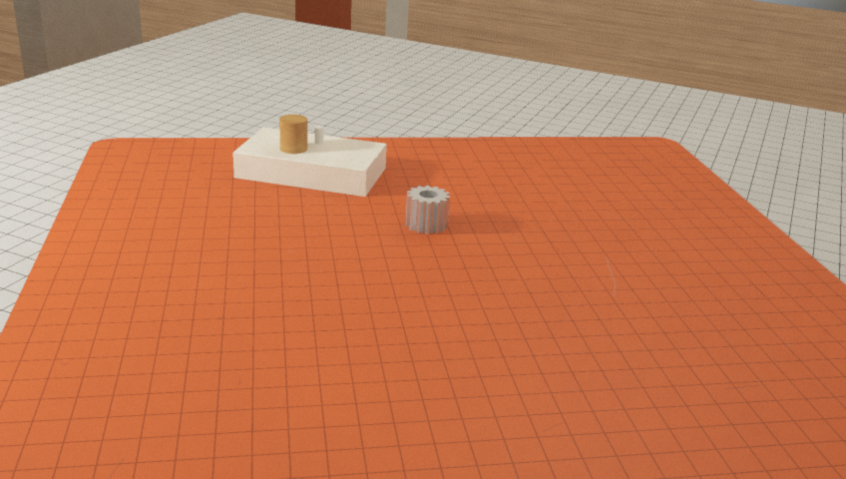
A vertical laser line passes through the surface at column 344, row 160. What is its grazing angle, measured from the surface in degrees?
90°
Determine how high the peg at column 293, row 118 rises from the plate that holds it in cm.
2.1 cm
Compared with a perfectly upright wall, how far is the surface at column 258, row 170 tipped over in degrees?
0°
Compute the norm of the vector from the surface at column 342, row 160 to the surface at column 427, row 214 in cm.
8.7 cm
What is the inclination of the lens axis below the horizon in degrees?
27°
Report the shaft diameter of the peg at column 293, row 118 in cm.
1.8 cm
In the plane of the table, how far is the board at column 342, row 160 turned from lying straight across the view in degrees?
12°
